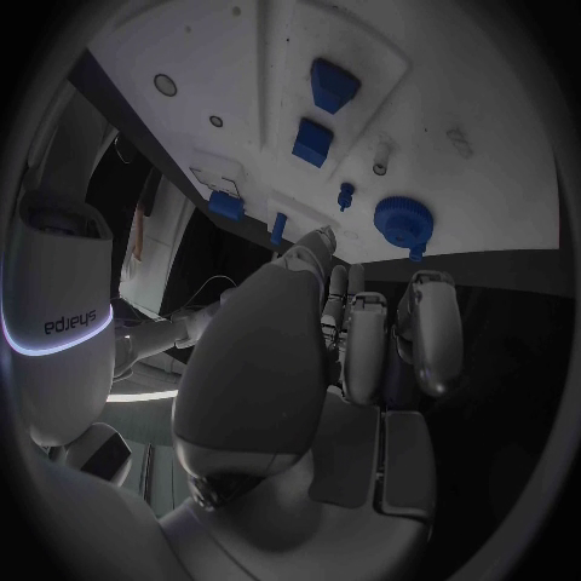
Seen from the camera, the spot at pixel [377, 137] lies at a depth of 8.4 centimetres.
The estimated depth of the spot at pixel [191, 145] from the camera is 15.4 centimetres.
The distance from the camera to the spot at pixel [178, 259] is 136.5 centimetres.
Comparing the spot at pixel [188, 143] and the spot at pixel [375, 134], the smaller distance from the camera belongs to the spot at pixel [375, 134].
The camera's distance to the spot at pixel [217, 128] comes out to 11.0 centimetres.
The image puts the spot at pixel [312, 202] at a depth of 20.6 centimetres.
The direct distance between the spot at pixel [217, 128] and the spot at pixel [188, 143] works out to 8.3 centimetres.
